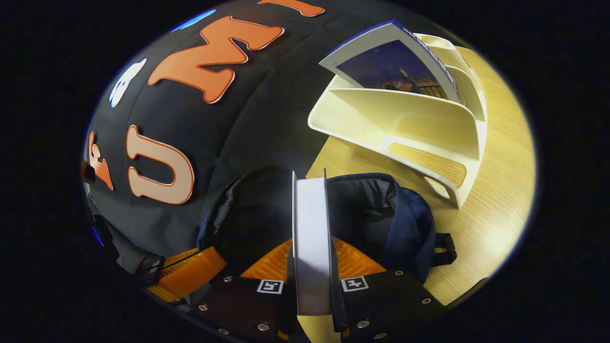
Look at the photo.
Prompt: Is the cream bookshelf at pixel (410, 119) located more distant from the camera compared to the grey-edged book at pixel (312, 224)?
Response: yes

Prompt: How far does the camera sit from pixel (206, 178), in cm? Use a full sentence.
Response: The camera sees pixel (206, 178) at a depth of 40.8 cm.

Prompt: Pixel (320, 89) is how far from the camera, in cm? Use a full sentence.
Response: Pixel (320, 89) is at a depth of 41.2 cm.

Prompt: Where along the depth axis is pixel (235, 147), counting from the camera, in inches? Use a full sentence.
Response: The z-distance from the camera to pixel (235, 147) is 15.9 in.

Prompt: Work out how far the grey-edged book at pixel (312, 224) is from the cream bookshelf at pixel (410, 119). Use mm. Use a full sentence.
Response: In the real scene, the grey-edged book at pixel (312, 224) and the cream bookshelf at pixel (410, 119) are separated by 221 mm, point to point.

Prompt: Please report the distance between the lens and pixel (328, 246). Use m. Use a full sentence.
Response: The distance between the lens and pixel (328, 246) is 0.118 m.

